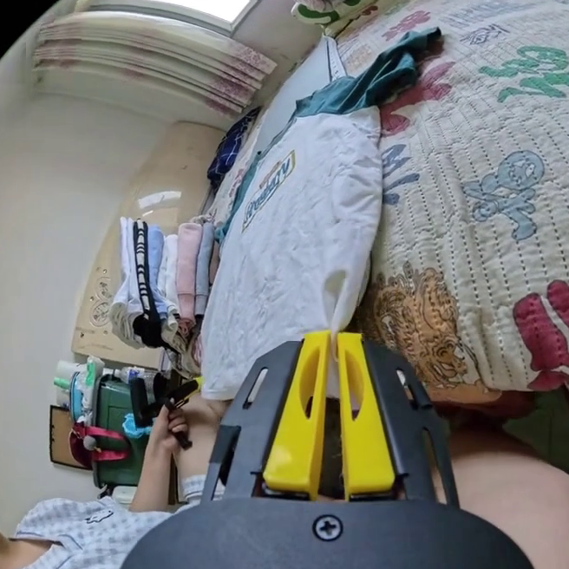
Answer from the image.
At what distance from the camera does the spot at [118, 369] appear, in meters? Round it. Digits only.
1.03

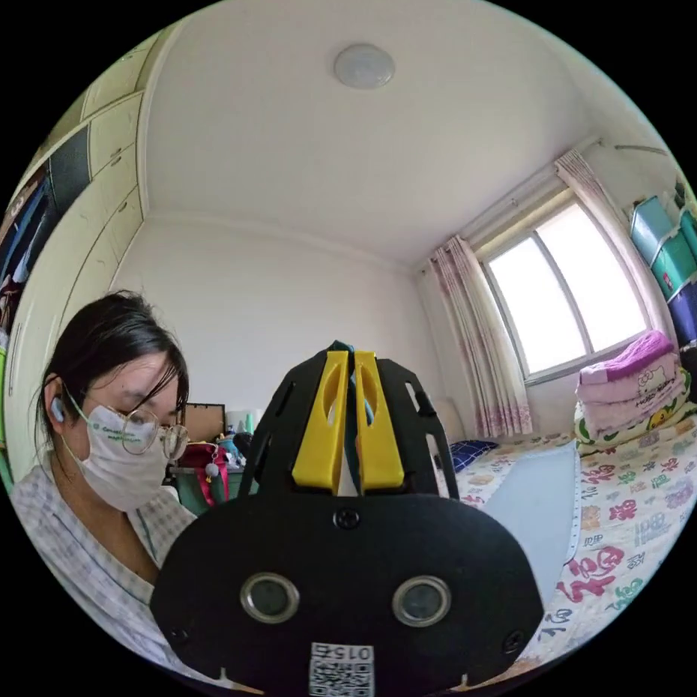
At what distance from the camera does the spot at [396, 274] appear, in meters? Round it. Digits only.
2.44

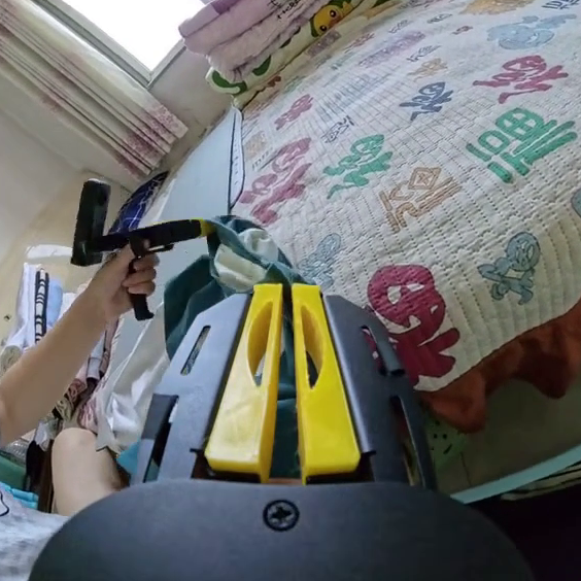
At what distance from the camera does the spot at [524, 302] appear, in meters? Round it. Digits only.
0.20

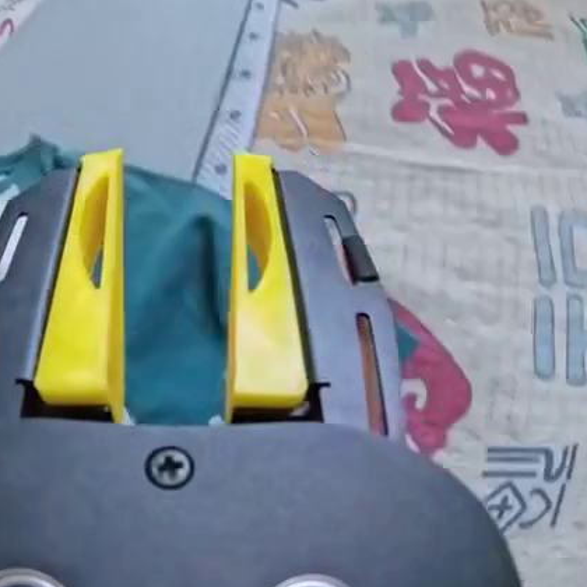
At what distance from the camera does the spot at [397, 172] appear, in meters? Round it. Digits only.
0.30

